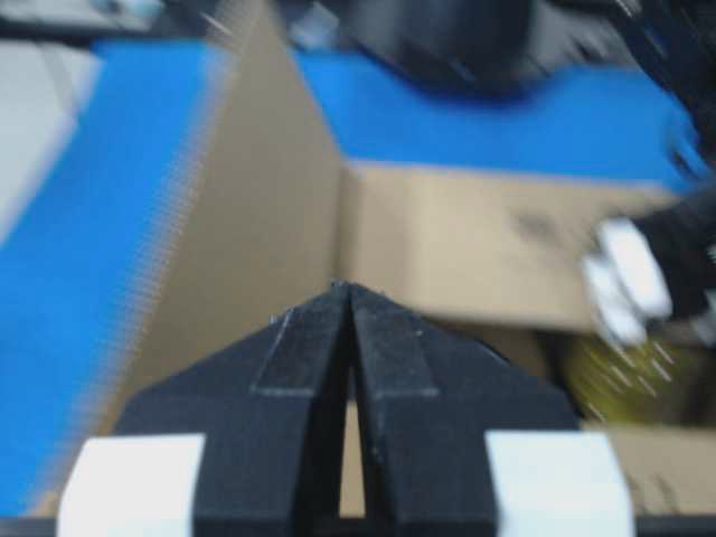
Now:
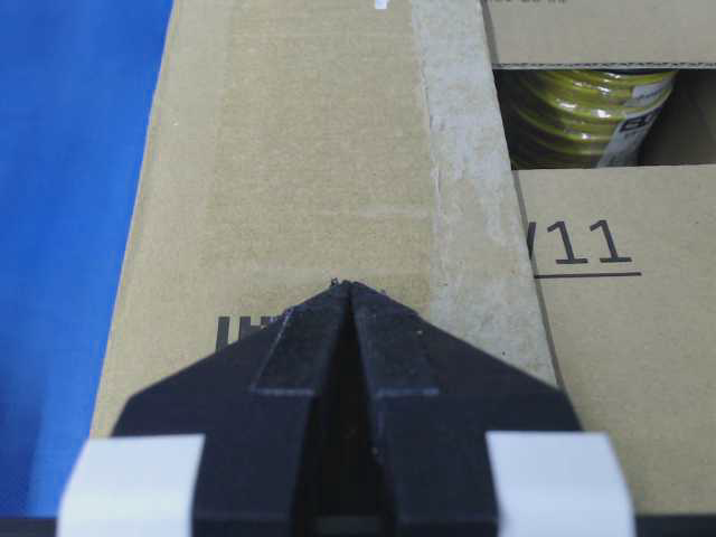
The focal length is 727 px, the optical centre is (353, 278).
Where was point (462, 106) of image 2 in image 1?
hidden
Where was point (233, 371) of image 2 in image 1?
on the gripper
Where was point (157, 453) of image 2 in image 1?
on the gripper
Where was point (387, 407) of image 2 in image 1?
on the gripper
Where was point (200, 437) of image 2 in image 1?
on the gripper
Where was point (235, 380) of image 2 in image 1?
on the gripper
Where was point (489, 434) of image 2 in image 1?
on the gripper
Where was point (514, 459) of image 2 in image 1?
on the gripper
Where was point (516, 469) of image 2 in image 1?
on the gripper
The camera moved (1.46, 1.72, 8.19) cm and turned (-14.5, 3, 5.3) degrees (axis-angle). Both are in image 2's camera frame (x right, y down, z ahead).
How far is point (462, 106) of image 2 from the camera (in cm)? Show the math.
Same point in image 1: hidden, so can't triangulate
Depth ≈ 20.3 cm
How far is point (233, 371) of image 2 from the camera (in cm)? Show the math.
Same point in image 1: it moves with the camera, so can't triangulate
Depth ≈ 9.3 cm
